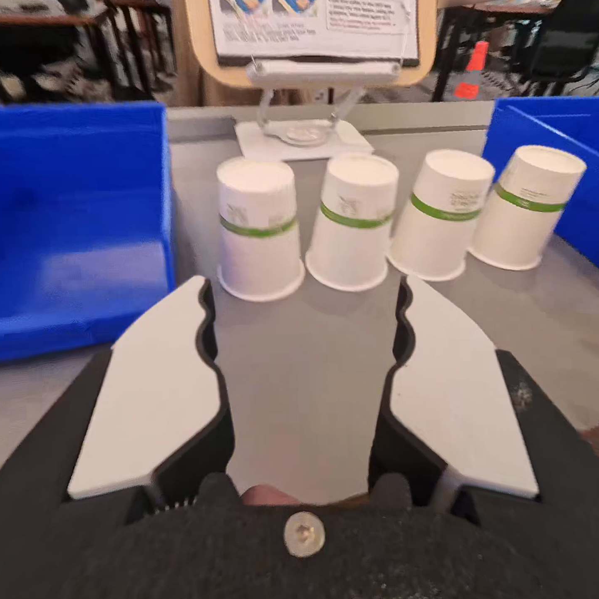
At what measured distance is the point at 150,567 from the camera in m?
0.046

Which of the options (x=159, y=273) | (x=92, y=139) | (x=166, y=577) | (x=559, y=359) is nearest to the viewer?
(x=166, y=577)

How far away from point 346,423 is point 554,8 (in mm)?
3244

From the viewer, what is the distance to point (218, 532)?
49 mm

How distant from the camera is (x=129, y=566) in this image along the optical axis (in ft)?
0.152

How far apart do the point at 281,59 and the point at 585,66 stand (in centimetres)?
325.3

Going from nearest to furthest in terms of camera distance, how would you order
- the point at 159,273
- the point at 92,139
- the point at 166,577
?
the point at 166,577
the point at 159,273
the point at 92,139

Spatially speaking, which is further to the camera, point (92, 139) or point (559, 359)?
point (92, 139)

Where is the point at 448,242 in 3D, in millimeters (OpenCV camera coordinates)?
(148, -56, 327)

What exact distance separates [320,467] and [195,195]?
1.245 ft

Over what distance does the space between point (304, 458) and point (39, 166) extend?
0.455 meters

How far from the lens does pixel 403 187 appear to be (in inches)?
19.73

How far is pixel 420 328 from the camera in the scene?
0.095m

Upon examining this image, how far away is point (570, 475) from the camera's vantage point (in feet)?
0.192

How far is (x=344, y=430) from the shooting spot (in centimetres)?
24.1

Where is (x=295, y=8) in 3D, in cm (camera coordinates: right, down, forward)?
(-0.4, -36.8, 42.6)

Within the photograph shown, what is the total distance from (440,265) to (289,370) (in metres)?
0.194

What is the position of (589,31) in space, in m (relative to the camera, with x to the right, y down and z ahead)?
(2.007, -1.849, 2.266)

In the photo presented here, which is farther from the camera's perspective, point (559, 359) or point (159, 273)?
point (159, 273)

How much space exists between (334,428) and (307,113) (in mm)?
669

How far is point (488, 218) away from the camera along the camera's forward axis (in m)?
0.367

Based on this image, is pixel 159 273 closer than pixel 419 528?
No

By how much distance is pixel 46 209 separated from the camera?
420 millimetres
